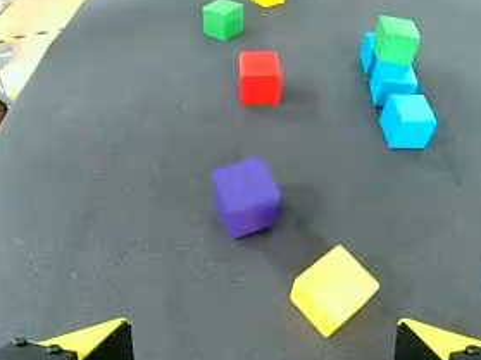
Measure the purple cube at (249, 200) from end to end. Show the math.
Physical size ≈ 3.9 cm
Endpoints: (237, 162), (259, 229)
Size in pixels = √((259 - 237)² + (229 - 162)²) = 71 px
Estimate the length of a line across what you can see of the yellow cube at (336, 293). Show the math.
Physical size ≈ 3.0 cm
Endpoints: (310, 265), (353, 312)
Size in pixels = √((353 - 310)² + (312 - 265)²) = 64 px
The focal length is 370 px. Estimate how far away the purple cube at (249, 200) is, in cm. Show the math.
Depth = focal length × physical size / size in pixels = 370 × 3.9 / 71 = 20.3 cm
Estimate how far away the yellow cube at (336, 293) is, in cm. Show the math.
Depth = focal length × physical size / size in pixels = 370 × 3.0 / 64 = 17.3 cm
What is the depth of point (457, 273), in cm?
20.4
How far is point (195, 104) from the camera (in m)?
0.274
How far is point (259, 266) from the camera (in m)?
0.202
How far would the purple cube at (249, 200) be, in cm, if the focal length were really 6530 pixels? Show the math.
Depth = focal length × physical size / size in pixels = 6530 × 3.9 / 71 = 358.7 cm
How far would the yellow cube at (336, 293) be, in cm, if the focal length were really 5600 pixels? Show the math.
Depth = focal length × physical size / size in pixels = 5600 × 3.0 / 64 = 262.5 cm
